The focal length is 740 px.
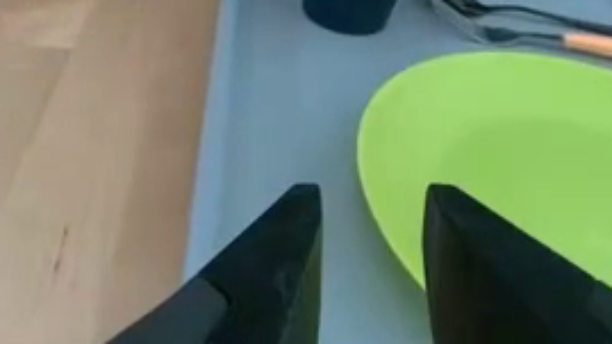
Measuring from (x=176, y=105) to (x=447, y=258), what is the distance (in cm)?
29.1

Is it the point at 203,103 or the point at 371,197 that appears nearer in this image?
the point at 371,197

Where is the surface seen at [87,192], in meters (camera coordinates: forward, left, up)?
(0.310, 0.091, -0.008)

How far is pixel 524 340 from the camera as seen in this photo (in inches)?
2.75

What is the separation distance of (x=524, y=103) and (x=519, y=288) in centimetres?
35.5

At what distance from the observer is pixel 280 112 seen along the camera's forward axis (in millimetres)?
379

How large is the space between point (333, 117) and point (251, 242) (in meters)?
0.303

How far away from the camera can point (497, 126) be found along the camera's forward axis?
1.293ft

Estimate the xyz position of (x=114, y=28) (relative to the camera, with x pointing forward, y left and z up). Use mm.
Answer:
(416, 110, 82)

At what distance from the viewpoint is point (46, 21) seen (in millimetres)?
406

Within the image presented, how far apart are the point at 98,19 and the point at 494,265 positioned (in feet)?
1.249

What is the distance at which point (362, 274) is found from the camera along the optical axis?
303mm

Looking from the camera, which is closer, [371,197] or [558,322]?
[558,322]

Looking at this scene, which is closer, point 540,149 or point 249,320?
point 249,320

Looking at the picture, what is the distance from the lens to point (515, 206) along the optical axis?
345 millimetres

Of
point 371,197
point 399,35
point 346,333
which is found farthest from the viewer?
point 399,35

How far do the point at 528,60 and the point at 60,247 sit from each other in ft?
0.923

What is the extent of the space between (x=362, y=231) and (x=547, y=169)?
0.369ft

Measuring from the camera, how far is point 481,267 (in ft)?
0.264

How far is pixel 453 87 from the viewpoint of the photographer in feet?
1.302

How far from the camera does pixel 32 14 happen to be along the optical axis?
0.410 m

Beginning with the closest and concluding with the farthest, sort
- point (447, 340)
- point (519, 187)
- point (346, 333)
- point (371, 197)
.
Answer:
1. point (447, 340)
2. point (346, 333)
3. point (371, 197)
4. point (519, 187)

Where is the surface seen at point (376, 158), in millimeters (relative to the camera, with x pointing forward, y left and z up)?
(333, -32, 7)
